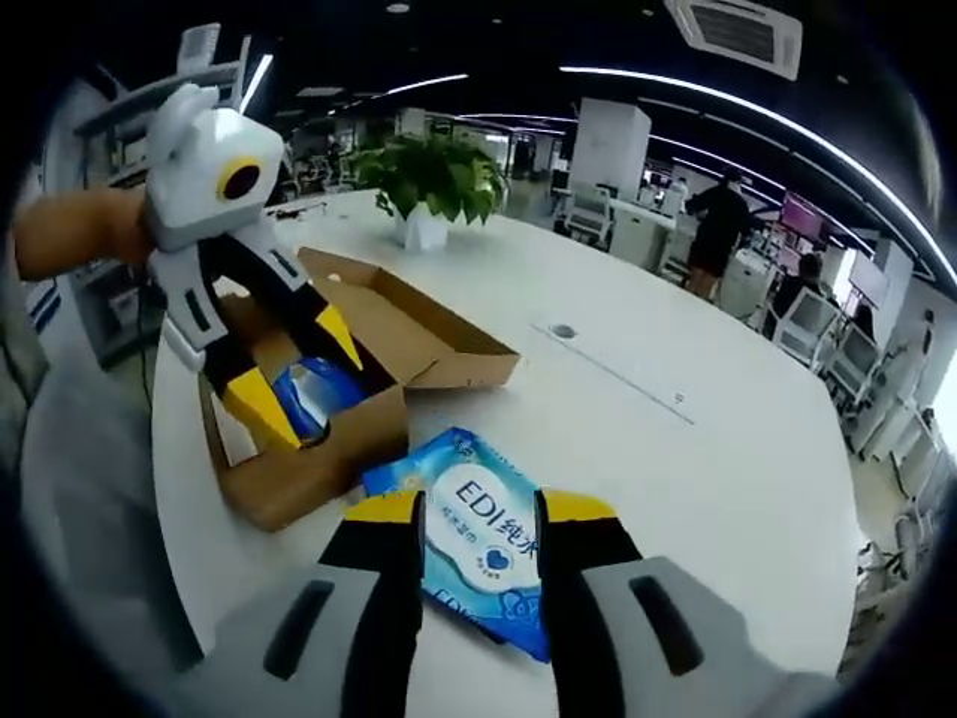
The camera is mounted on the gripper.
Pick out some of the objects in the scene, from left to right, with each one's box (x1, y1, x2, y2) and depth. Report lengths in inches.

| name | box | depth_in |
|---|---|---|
| open cardboard box | [200, 248, 519, 531] | 14.2 |
| green potted plant | [351, 135, 505, 250] | 23.9 |
| white office chair | [565, 184, 612, 248] | 115.5 |
| white cabinet | [610, 212, 665, 272] | 102.1 |
| white office chair | [655, 230, 694, 286] | 98.4 |

